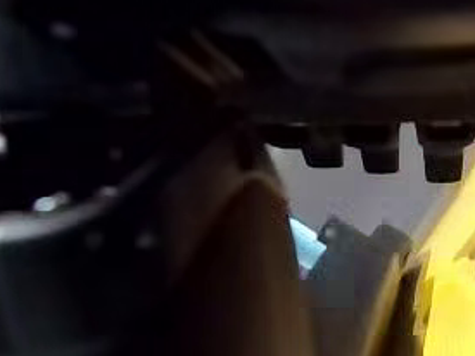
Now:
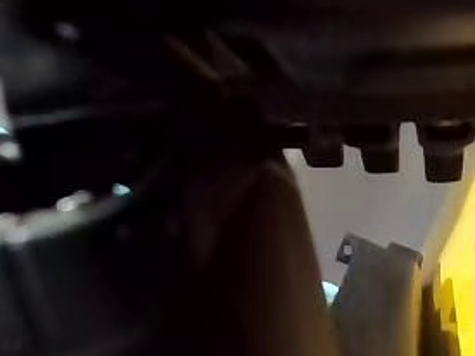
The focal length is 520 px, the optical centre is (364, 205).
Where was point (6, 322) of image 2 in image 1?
on the gripper
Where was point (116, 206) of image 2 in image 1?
on the gripper
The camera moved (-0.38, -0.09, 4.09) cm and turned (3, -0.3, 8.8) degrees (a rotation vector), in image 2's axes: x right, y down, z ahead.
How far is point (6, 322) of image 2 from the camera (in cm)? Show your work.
In image 1: it moves with the camera, so can't triangulate
Depth by eye ≈ 4.7 cm
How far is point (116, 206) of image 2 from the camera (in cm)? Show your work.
In image 1: it moves with the camera, so can't triangulate
Depth by eye ≈ 4.8 cm
